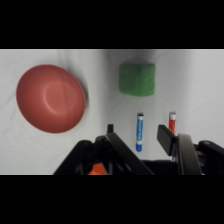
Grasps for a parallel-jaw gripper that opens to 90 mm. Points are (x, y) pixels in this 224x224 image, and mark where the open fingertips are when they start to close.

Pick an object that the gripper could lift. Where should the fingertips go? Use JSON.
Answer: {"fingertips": [[132, 132], [144, 133]]}

